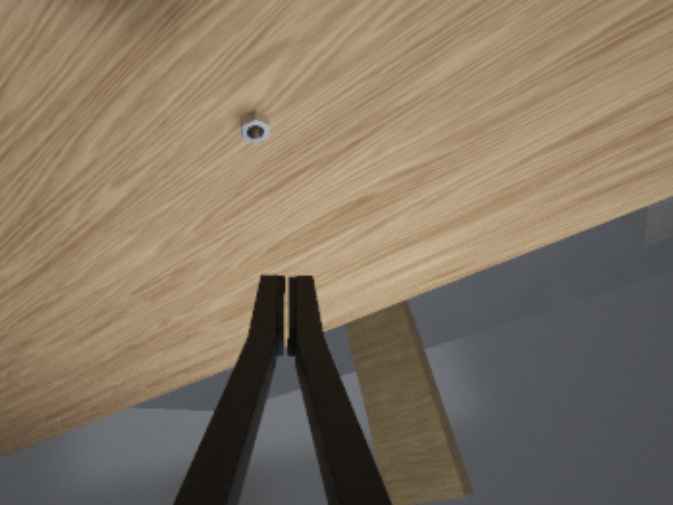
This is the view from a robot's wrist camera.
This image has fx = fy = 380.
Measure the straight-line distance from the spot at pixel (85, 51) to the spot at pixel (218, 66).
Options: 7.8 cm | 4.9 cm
4.9 cm
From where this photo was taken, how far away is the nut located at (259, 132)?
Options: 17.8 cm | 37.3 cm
17.8 cm
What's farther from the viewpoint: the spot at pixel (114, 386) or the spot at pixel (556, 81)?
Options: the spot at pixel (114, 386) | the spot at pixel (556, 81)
the spot at pixel (114, 386)
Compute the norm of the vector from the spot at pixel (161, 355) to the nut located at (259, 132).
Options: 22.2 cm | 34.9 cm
34.9 cm
